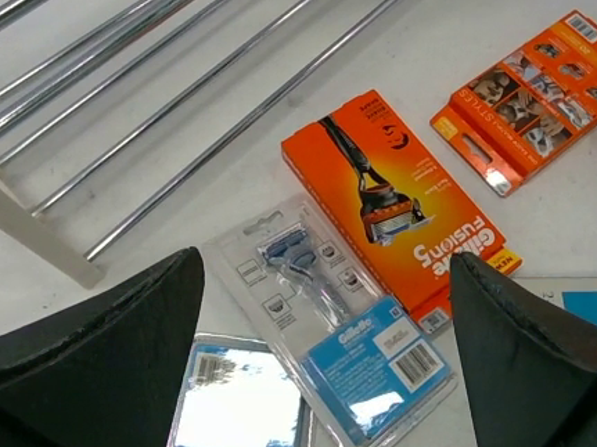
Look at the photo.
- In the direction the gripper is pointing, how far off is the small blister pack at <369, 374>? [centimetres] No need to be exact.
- 6 cm
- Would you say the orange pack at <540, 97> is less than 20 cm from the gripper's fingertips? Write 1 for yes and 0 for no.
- 0
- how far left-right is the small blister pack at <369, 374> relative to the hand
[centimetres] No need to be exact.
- 2 cm to the right
